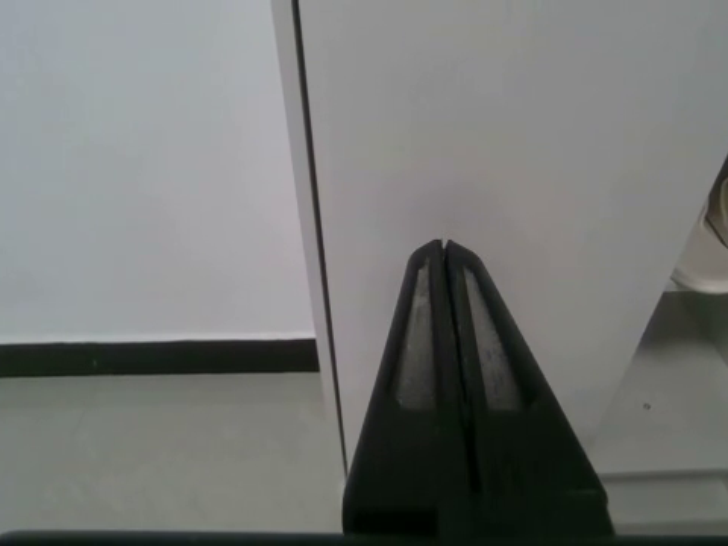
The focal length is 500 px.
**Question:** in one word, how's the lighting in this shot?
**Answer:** dim

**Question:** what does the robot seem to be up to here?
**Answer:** it looks like the gripper is being moved near a white panel beside a shelf, though the exact task isn't clear.

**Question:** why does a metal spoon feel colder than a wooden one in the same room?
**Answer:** metal conducts heat away from your hand faster than wood does.

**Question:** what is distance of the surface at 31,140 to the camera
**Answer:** Roughly 19.9 in

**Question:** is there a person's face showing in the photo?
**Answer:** no, there's no face in view.

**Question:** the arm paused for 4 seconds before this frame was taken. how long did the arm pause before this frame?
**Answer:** 4 seconds

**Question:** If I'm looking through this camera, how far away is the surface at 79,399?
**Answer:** Roughly 26.9 in

